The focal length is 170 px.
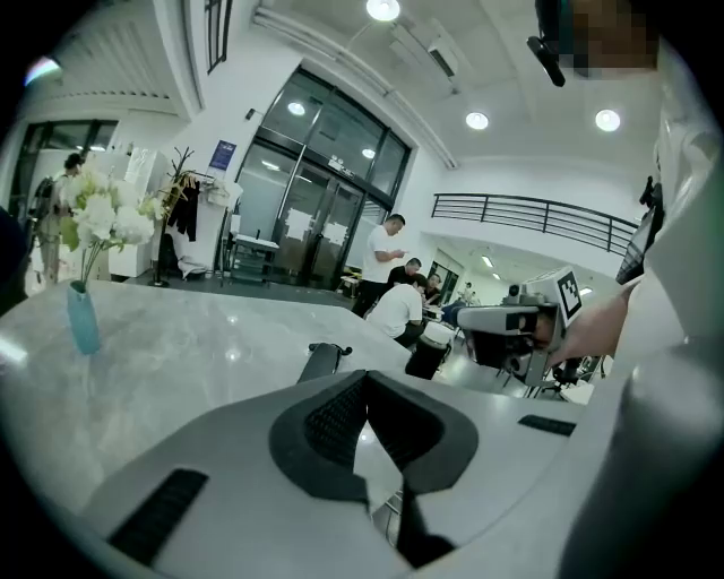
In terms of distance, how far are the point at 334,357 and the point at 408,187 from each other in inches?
184.53

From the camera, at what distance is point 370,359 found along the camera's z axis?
1.546ft

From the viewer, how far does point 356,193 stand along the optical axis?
3.531m

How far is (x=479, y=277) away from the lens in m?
5.066

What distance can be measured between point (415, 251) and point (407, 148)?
2939 millimetres

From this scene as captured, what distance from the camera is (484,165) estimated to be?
3.435m

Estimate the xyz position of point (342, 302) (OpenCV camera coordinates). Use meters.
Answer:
(-0.405, 0.289, 3.351)

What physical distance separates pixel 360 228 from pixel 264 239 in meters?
2.141

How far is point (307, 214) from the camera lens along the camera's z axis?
3.082 metres

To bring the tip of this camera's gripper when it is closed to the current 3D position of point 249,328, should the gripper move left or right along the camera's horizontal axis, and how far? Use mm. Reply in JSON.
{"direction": "left", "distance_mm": 311}

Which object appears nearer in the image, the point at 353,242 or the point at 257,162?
the point at 257,162

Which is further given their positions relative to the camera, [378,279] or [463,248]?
[463,248]

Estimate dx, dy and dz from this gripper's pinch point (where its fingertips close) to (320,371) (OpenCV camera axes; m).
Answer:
(-0.088, 0.106, 0.191)

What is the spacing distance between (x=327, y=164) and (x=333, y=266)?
6.923 feet

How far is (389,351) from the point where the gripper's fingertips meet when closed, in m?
0.477

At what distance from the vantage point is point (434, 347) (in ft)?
1.304

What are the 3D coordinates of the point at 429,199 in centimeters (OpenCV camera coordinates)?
(191.9, -255.3, 442.3)

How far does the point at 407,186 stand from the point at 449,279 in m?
3.472

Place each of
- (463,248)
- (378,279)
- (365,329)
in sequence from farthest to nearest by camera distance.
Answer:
(463,248)
(378,279)
(365,329)

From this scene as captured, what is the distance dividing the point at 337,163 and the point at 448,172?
3.383m

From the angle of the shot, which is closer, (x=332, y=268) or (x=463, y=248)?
(x=332, y=268)

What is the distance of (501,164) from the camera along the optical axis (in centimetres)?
310.3

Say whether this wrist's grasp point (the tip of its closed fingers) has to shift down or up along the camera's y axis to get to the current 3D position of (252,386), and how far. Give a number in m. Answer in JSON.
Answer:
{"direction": "down", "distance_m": 0.120}

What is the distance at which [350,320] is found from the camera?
2.325 ft

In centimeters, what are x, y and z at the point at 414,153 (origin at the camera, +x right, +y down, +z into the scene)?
(140.5, -365.5, 381.4)

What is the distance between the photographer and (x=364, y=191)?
3.581 metres

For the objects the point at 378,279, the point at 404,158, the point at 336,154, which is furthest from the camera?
the point at 404,158
